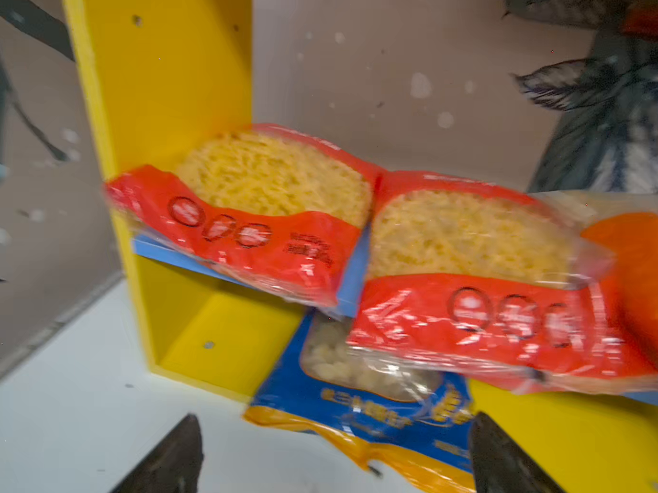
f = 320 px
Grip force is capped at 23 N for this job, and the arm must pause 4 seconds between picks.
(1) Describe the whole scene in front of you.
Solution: A yellow shelf unit with a blue shelf board holds clear and red packages of what looks like pasta, with an orange-red item at the right. A blue and yellow bag with pale contents sits underneath, on a white surface. Dark gripper tips show at the bottom edge, and the wall behind is greyish with pale spots and dark leaf-like patterns.
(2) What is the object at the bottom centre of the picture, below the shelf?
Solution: A blue and yellow bag
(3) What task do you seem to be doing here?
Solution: You seem to be picking up or placing packaged food at a shelf.
(4) Give me the depth of the blue-yellow bag at pixel (x=353, y=399). No need to be exact.
Solution: Looks like 251 millimeters.
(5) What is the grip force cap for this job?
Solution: 23 N
